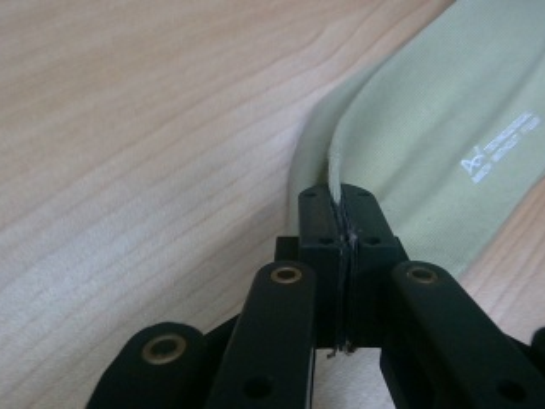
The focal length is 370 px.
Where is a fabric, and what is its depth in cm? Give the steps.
Pixel: (445, 130)
Edge pixels: (406, 46), (524, 194)
Apparent size = √((524 - 406)² + (194 - 46)²) = 189 px
True size ≈ 6.9 cm
Distance from the camera = focal length · true size / apparent size = 370 · 6.9 / 189 = 13.5 cm
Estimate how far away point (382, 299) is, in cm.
7.6
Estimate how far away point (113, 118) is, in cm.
12.5
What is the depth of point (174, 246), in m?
0.112
